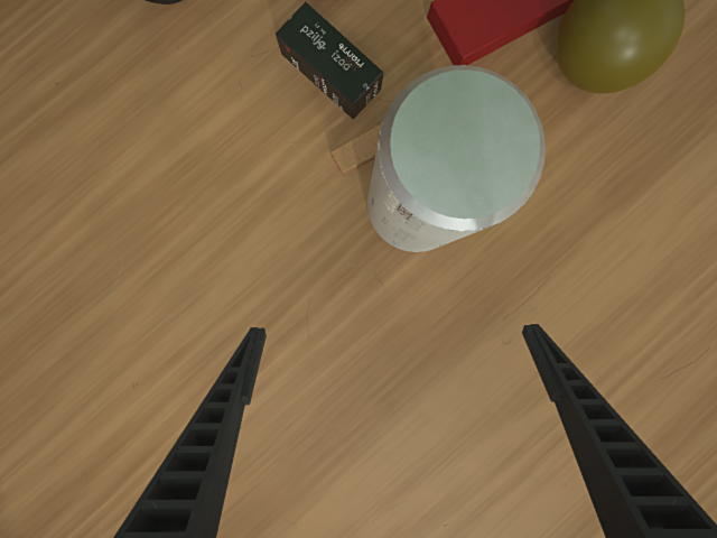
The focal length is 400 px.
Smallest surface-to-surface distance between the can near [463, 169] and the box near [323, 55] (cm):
3.9
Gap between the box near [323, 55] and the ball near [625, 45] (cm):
11.1
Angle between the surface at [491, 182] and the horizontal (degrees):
0
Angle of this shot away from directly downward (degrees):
2
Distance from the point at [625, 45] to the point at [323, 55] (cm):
17.4
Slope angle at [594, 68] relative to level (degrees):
76
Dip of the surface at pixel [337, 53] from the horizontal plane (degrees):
0
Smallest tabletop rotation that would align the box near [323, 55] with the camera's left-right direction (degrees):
42
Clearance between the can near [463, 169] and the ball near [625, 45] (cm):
8.9
